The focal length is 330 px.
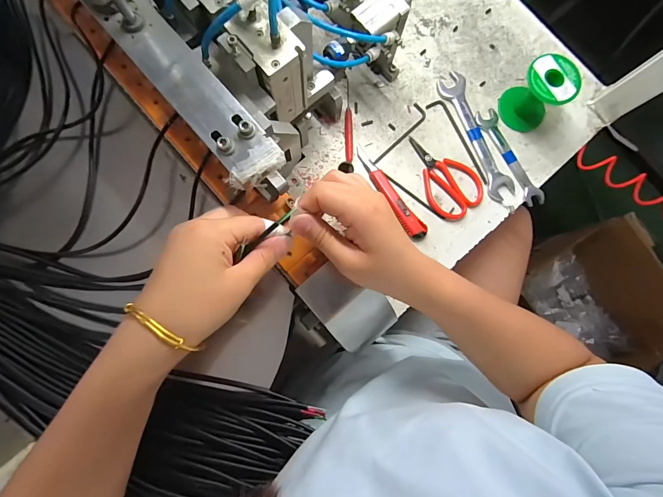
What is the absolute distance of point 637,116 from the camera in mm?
1368

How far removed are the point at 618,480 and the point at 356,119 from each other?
445 mm

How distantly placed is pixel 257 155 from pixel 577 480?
282 mm

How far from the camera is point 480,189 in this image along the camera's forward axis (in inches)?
18.47

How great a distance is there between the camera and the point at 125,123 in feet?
1.146

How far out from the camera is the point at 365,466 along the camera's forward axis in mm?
215

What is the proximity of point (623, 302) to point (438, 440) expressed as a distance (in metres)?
1.092

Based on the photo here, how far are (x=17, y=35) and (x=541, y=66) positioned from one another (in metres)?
0.590

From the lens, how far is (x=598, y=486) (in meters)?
0.177

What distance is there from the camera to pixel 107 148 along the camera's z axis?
1.113 ft

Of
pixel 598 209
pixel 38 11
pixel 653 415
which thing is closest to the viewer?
pixel 653 415

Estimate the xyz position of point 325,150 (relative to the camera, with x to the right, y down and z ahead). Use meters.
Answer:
(-0.008, -0.139, 0.470)

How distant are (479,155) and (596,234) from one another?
704 millimetres

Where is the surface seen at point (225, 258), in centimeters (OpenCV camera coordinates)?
(-7.2, 0.7, 22.5)

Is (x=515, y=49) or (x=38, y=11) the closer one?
(x=38, y=11)

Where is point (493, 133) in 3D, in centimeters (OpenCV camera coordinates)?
(23.5, -16.8, 48.4)

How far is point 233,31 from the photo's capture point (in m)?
0.282

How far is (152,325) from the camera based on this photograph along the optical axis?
198 mm

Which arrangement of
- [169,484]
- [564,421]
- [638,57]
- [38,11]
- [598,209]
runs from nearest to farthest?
1. [564,421]
2. [169,484]
3. [38,11]
4. [638,57]
5. [598,209]

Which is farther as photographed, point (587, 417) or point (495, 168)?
point (495, 168)

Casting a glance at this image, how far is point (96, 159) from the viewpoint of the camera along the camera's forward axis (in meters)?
0.336

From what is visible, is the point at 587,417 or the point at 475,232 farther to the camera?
the point at 475,232

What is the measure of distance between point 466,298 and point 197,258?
0.691ft
